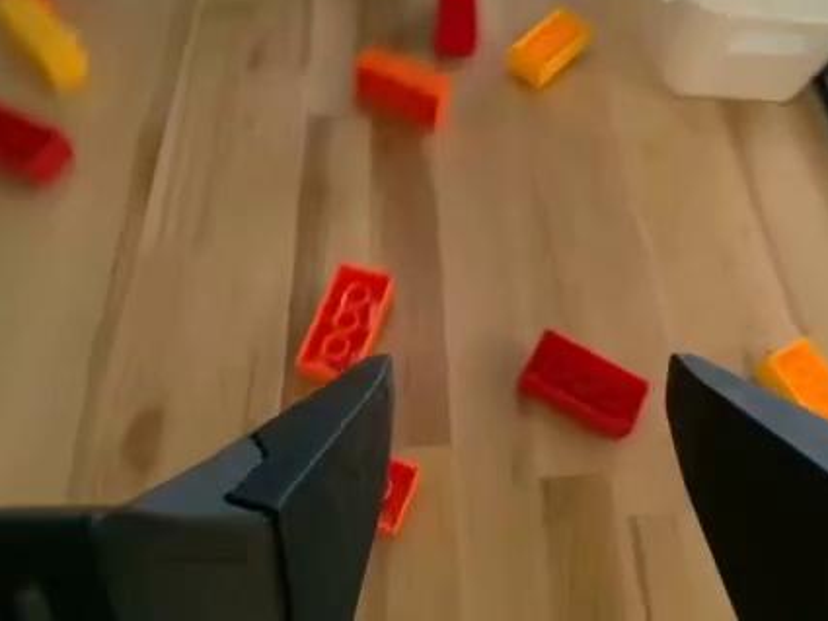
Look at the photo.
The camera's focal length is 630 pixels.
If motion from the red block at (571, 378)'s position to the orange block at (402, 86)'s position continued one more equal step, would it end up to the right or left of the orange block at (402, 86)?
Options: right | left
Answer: left
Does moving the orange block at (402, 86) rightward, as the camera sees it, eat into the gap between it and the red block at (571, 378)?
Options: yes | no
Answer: yes
